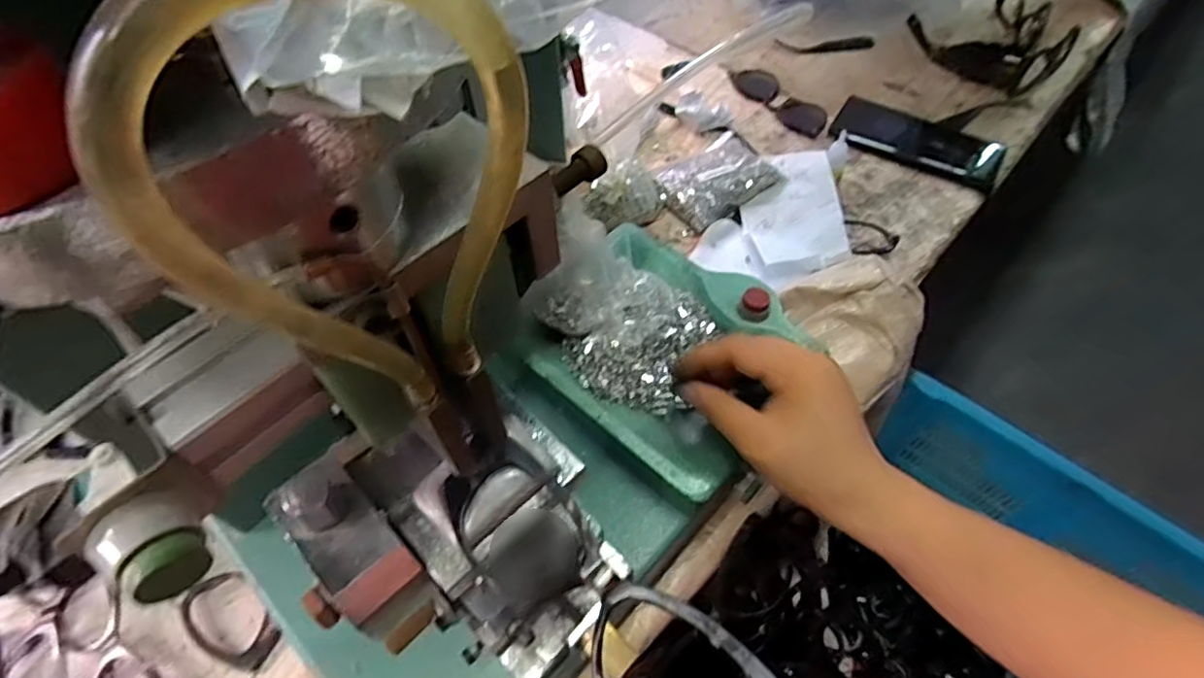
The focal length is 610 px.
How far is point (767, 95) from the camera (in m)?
0.86
